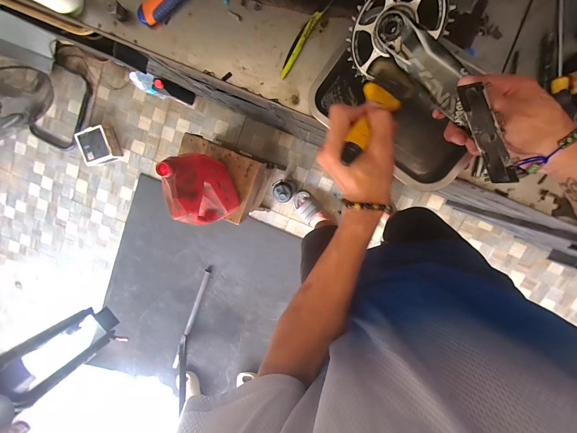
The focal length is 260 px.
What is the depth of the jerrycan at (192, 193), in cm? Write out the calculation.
Endpoints: (186, 153), (209, 223)
Physical size ≈ 23.1 cm
Size in pixels = √((209 - 186)² + (223 - 153)²) = 74 px
Distance = focal length × physical size / size in pixels = 260 × 23.1 / 74 = 81.2 cm
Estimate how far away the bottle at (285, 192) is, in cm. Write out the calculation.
Endpoints: (272, 190), (296, 190)
Physical size ≈ 11.5 cm
Size in pixels = 296 - 272 = 24 px
Distance = focal length × physical size / size in pixels = 260 × 11.5 / 24 = 124.6 cm
